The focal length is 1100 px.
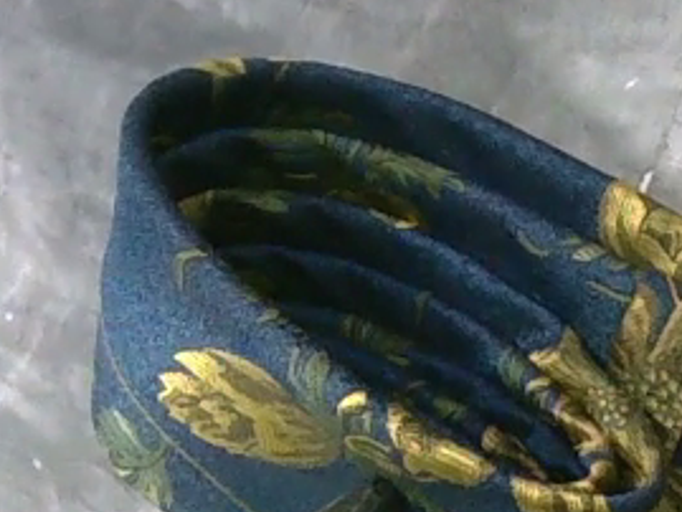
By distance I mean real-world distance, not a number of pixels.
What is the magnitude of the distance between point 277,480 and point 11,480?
0.547ft

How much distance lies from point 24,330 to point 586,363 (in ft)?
0.535

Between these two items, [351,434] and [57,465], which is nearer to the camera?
[351,434]

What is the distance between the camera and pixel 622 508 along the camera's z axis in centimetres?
13.2

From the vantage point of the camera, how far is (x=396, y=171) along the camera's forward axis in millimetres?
168

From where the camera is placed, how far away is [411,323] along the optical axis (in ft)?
0.538

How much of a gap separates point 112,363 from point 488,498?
2.19 inches

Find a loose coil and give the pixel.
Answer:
(373, 353)

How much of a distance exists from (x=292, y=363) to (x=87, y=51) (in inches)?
4.74

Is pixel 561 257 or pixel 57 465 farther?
pixel 57 465

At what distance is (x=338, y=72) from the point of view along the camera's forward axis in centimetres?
17.0

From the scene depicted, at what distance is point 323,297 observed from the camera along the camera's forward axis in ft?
0.551

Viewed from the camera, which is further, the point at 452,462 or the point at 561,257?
the point at 561,257

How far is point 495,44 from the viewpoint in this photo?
0.556 ft

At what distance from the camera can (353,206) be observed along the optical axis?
0.171m

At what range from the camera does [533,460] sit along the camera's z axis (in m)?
0.147

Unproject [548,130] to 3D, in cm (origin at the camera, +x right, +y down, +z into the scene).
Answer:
(3.1, -1.9, 16.5)

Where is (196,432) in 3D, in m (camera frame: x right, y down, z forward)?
(-0.018, 0.023, 0.152)
